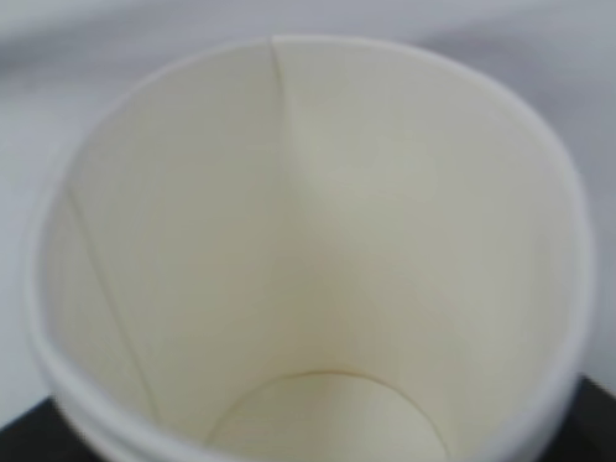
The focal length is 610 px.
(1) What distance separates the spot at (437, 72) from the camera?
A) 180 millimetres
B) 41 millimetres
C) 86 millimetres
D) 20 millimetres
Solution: C) 86 millimetres
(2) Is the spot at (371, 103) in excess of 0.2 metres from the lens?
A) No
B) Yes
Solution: A) No
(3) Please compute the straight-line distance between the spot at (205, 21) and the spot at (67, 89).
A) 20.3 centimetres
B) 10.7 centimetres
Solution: B) 10.7 centimetres
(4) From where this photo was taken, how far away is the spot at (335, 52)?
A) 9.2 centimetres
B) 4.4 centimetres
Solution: A) 9.2 centimetres
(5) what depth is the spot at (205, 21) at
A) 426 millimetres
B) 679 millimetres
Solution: A) 426 millimetres
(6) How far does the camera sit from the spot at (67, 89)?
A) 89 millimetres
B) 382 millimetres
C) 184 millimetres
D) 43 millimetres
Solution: B) 382 millimetres
